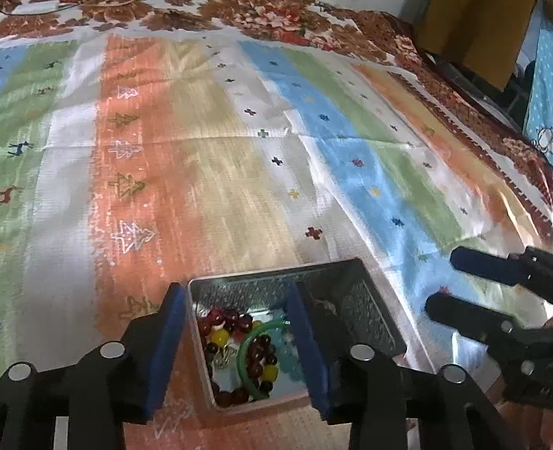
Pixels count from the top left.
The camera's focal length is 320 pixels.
Question: What is the direct line distance between pixel (x=129, y=171) and pixel (x=305, y=140), in centimetres?
Answer: 26.2 cm

Question: How far is pixel (x=504, y=306) from me, looking through this camera, in centimetres?
Answer: 37.8 cm

Question: Taking depth into account, what's the distance between pixel (x=240, y=320) and pixel (x=450, y=199), in centimetres?
Answer: 45.0 cm

Question: Along the camera's viewing axis, how much farther is pixel (x=305, y=140) than pixel (x=129, y=171), in centimetres?
Answer: 13.8 cm

Question: Distance between pixel (x=504, y=306) and pixel (x=222, y=182) please
(Unit: centimetres)
Answer: 44.5 cm

Question: Is the camera more than 20 cm away from pixel (x=222, y=182)?
Answer: yes

Question: Tell me how far into the scene pixel (x=450, y=199) sits, measured from the camera. (Unit: centimetres)
Answer: 51.7 cm

Question: What's the camera's distance to pixel (x=240, y=320), in centimetres?
Answer: 25.7 cm

